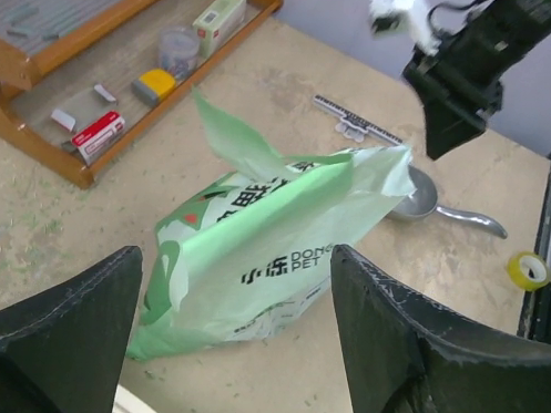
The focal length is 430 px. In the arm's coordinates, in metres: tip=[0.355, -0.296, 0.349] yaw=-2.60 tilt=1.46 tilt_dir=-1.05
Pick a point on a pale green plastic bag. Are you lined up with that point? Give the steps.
Pale green plastic bag: pixel (243, 264)
Spot straight below the gripper: (202, 407)
Error right in the picture ≈ 0.013 m
Error up in the picture ≈ 0.043 m
Picture right, in the arm's axes = (cos(yaw), sin(yaw)) = (cos(-2.60), sin(-2.60)) = (-0.857, -0.516)
Picture up, in the arm's axes = (-sin(yaw), cos(yaw)) = (0.516, -0.857)
Move = error right × picture right + error up × picture up = 0.013 × (-0.857, -0.516) + 0.043 × (0.516, -0.857) = (0.011, -0.044) m
New position = tip + move = (0.355, -0.296) + (0.011, -0.044) = (0.366, -0.340) m
Distance to move = √(0.011² + (-0.044)²) = 0.045 m
Lined up (within 0.02 m)? 0.045 ≥ 0.02, so no
